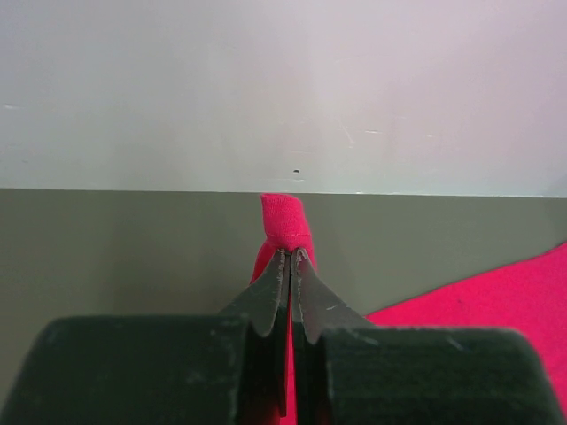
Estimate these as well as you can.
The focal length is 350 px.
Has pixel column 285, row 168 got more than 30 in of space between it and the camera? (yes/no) No.
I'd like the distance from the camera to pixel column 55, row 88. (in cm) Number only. 24.5
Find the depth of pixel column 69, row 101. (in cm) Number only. 25.6
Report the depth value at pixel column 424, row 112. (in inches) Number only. 12.8
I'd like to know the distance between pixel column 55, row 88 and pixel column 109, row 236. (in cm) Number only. 13.3
